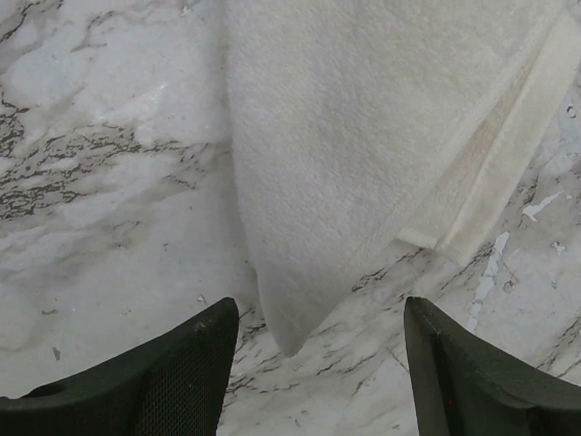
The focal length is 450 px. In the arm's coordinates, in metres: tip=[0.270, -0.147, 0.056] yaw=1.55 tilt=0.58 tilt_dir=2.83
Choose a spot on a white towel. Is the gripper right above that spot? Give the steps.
White towel: pixel (397, 94)
Going straight down, the gripper lands at: (315, 292)
Error right in the picture ≈ 0.028 m
Error up in the picture ≈ 0.068 m
Picture right, in the arm's axes = (cos(yaw), sin(yaw)) = (cos(1.55), sin(1.55)) = (0.021, 1.000)
Picture up, in the arm's axes = (-sin(yaw), cos(yaw)) = (-1.000, 0.021)
Move = error right × picture right + error up × picture up = 0.028 × (0.021, 1.000) + 0.068 × (-1.000, 0.021) = (-0.067, 0.029) m
Target = tip + move = (0.270, -0.147) + (-0.067, 0.029) = (0.203, -0.118) m
Distance to move = √((-0.067)² + 0.029²) = 0.073 m
Lined up (within 0.02 m)? 0.073 ≥ 0.02, so no
